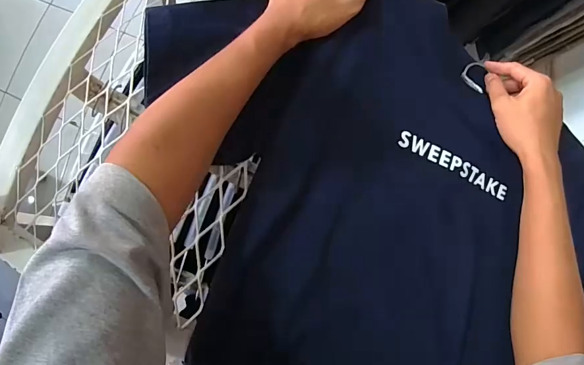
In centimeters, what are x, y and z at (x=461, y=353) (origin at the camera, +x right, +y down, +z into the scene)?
(17.0, 19.1, 38.5)

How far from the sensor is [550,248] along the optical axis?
33.1cm

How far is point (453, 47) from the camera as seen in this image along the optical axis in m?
0.423

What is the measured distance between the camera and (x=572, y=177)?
439mm

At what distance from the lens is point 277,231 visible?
36.4cm

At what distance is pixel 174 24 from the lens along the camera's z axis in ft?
1.195

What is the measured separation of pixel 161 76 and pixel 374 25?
0.220m

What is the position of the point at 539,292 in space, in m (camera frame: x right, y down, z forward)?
(0.235, 0.117, 0.337)

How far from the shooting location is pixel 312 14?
13.63 inches

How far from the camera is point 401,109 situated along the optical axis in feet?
1.311

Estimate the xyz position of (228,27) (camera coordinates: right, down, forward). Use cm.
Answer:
(-7.3, -15.9, 40.5)

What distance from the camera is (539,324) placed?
333 mm

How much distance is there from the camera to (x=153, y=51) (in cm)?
35.6
